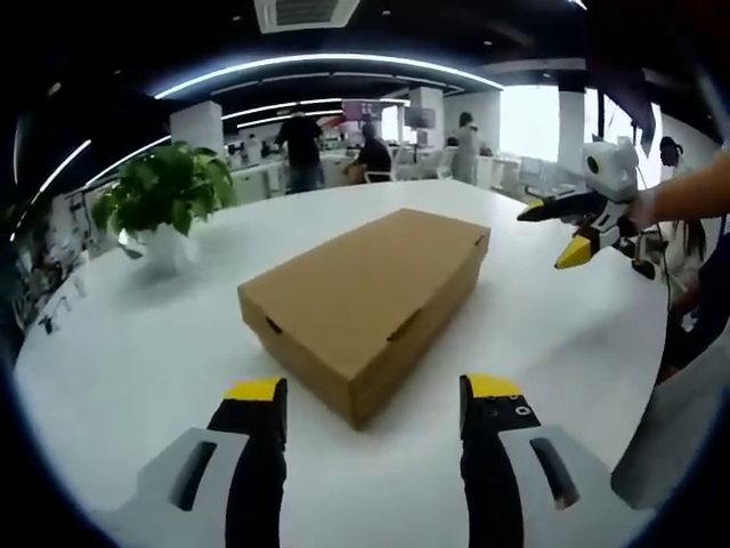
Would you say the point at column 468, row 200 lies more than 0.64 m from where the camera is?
yep
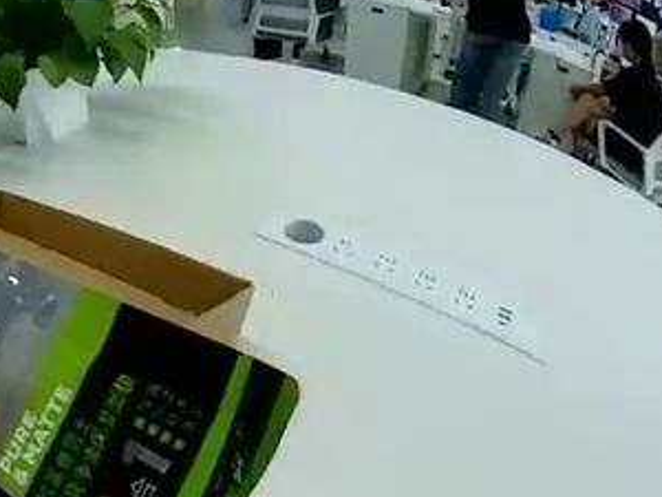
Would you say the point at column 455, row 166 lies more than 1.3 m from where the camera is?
nope
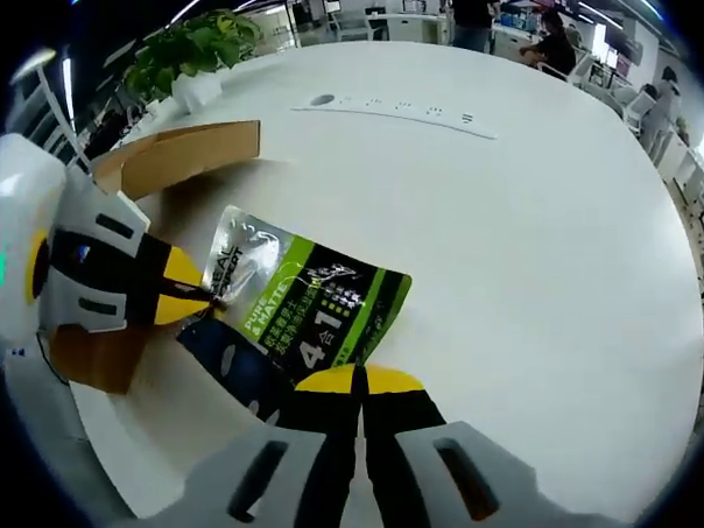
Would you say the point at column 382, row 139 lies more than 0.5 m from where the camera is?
nope
